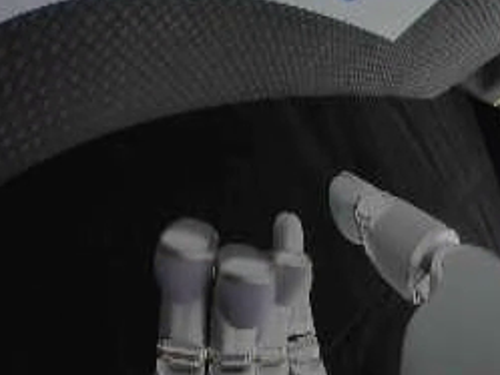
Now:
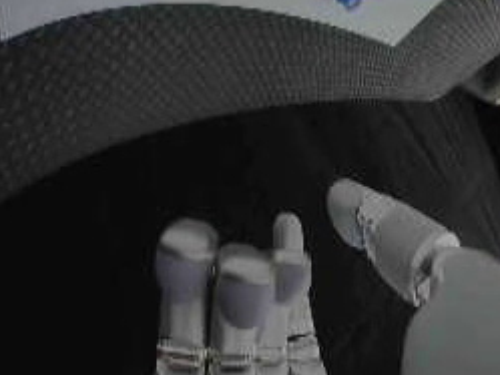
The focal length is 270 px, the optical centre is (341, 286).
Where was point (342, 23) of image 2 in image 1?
[341, 14]
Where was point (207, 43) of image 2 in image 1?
[204, 31]
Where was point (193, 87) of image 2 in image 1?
[189, 76]
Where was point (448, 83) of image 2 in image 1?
[447, 81]
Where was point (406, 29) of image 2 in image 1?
[406, 23]
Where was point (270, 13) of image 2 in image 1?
[267, 1]
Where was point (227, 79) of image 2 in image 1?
[224, 69]
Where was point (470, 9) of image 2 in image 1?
[472, 7]
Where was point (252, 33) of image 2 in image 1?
[249, 22]
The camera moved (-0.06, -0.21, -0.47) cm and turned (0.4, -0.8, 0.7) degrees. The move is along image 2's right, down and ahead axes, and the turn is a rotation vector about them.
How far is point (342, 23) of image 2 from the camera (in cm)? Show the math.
Same point in image 1: (341, 14)
Lens distortion: too large to triangulate
Depth ≈ 22.4 cm
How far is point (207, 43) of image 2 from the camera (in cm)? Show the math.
Same point in image 1: (204, 31)
Lens distortion: too large to triangulate
Depth ≈ 15.9 cm
